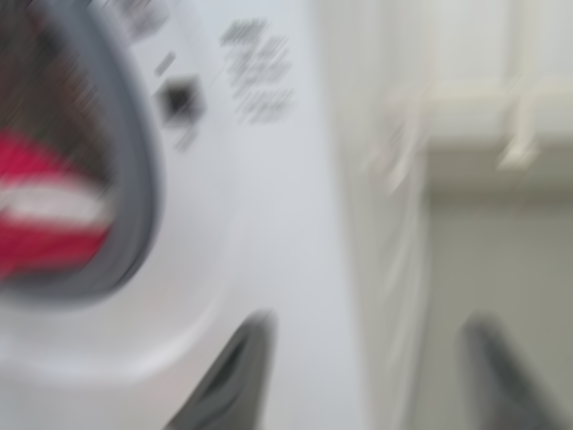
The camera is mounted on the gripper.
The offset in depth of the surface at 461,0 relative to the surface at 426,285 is 233 mm.
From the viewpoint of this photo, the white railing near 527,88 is 1069 mm away.
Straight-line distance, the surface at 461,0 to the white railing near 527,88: 241 mm.
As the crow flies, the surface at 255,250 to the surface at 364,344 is 109 mm.
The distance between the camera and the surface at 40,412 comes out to 525 mm.
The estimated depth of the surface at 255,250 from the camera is 330 mm.
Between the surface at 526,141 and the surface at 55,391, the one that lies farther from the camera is the surface at 526,141.
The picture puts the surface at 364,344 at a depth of 350 mm.
